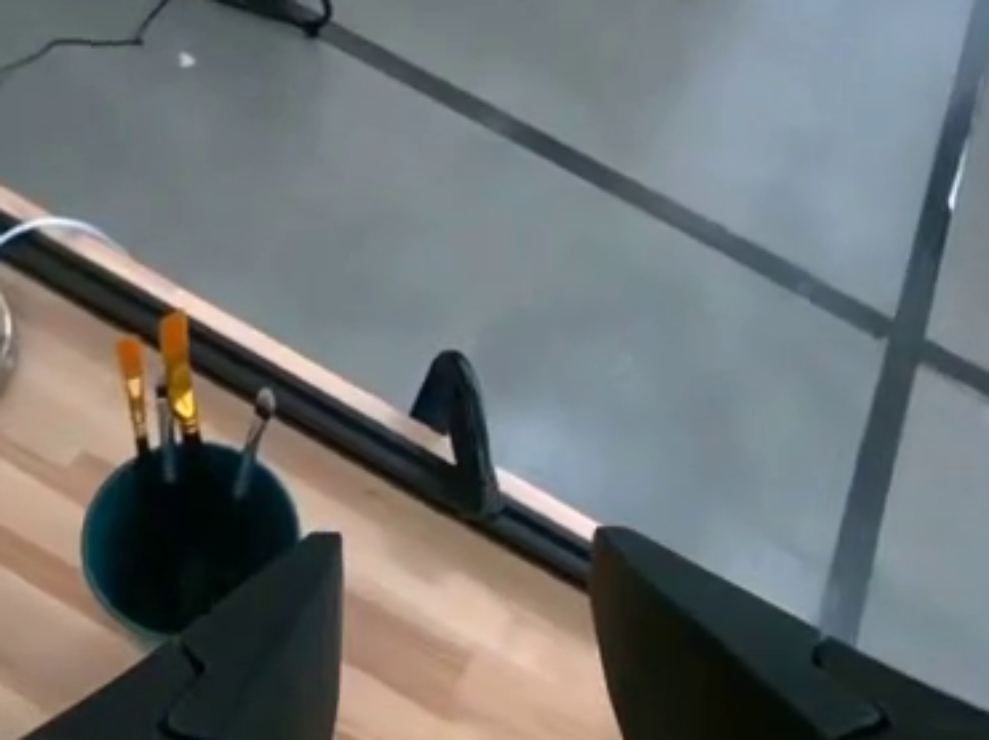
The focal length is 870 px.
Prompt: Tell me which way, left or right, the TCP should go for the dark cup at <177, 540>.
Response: left

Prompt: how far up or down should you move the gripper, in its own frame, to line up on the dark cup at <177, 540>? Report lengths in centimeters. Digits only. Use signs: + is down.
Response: 11.9

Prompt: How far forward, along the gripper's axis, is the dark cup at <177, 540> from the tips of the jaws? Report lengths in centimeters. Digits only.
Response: 21.8

